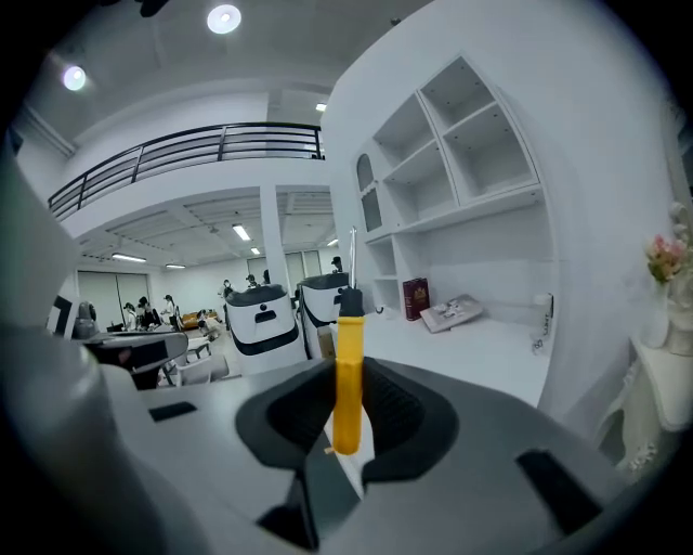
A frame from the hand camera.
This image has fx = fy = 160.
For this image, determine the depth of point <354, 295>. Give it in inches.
about 4.6 in
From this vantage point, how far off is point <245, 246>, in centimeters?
about 407.6 cm
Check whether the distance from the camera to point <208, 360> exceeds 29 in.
yes
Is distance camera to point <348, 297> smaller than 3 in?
no
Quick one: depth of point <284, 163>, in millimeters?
about 1956 mm
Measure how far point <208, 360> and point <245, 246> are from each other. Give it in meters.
about 3.776 m
